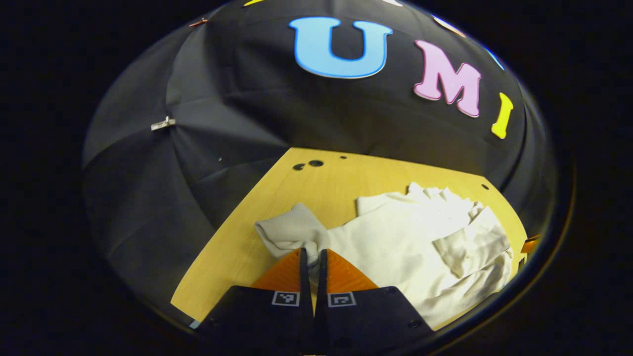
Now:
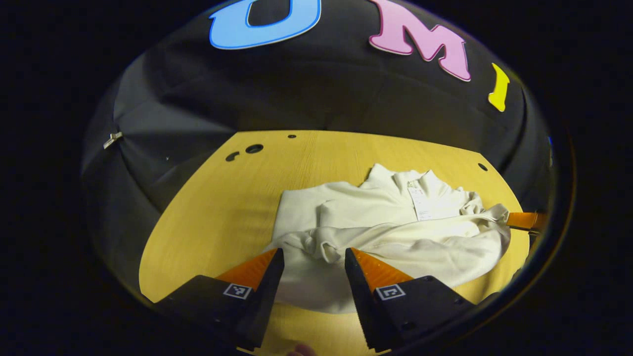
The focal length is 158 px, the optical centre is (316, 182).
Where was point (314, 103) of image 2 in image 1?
[366, 132]
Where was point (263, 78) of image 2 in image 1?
[332, 107]
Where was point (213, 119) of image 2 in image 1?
[275, 131]
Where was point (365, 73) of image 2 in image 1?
[406, 114]
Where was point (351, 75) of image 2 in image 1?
[397, 115]
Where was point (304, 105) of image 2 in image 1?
[359, 133]
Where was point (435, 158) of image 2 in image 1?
[449, 180]
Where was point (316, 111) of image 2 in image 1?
[366, 140]
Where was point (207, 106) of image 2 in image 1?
[274, 118]
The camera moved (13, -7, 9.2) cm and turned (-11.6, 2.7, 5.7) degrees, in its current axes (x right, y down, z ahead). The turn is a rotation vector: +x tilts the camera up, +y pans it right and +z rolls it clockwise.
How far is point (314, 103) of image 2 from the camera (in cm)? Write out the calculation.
Match in image 1: (366, 132)
Lens distortion: too large to triangulate
Depth by eye ~ 36.6 cm
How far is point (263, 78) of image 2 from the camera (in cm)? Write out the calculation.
Match in image 1: (332, 107)
Lens distortion: too large to triangulate
Depth by eye ~ 29.3 cm
